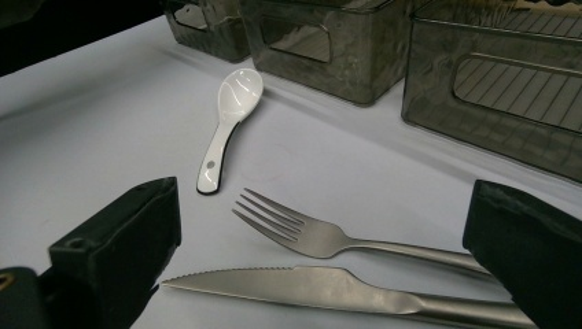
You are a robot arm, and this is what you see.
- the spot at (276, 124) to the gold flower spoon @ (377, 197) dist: Gold flower spoon not found
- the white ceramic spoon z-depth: 23.6 cm
